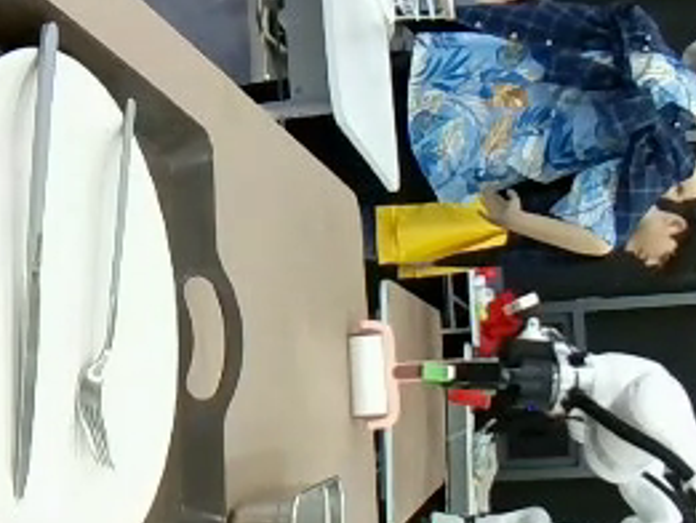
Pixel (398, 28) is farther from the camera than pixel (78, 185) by 1661 millimeters.
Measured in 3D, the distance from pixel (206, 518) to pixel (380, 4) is 1360 millimeters.
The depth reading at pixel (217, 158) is 768 millimeters.
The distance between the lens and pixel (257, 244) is 849 millimeters.
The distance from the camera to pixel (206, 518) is 617 millimeters.
